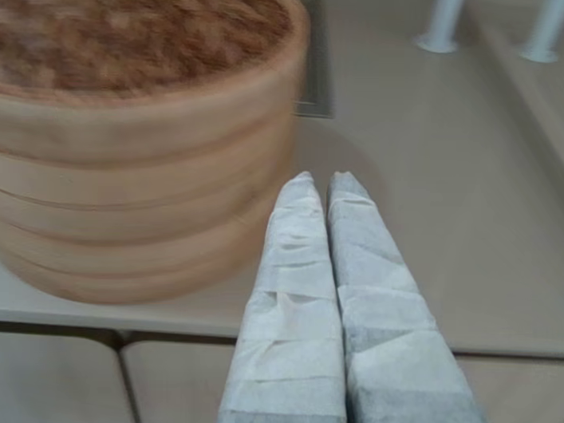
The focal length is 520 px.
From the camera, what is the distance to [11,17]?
1.139 ft

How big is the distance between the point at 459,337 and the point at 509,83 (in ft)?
1.211

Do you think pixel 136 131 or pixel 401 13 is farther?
pixel 401 13

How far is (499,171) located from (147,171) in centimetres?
38.0

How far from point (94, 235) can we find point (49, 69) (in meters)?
0.107

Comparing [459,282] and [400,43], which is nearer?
[459,282]

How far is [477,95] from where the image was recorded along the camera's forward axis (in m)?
0.642

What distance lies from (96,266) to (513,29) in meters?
0.712

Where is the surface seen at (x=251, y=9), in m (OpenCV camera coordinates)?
(-0.023, -0.152, 0.388)

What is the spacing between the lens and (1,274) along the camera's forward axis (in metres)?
0.401

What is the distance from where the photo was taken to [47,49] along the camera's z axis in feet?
1.052

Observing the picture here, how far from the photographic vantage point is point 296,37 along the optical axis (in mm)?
353

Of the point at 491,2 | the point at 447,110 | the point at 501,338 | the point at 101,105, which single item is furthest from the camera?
the point at 491,2

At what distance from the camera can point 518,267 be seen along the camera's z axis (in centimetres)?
44.3

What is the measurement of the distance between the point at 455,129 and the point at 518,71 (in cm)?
13.4

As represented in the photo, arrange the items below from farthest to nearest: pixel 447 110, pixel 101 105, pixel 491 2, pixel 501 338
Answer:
1. pixel 491 2
2. pixel 447 110
3. pixel 501 338
4. pixel 101 105

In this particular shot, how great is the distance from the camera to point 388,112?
60.8cm

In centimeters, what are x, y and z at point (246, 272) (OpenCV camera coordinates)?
(-2.9, 4.9, 41.8)

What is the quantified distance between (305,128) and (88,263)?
296 millimetres

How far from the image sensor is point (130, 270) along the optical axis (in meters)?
0.365

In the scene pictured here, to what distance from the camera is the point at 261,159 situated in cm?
36.4

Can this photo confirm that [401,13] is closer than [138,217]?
No

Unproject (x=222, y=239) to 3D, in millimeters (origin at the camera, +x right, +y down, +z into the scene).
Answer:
(-44, 21, 383)
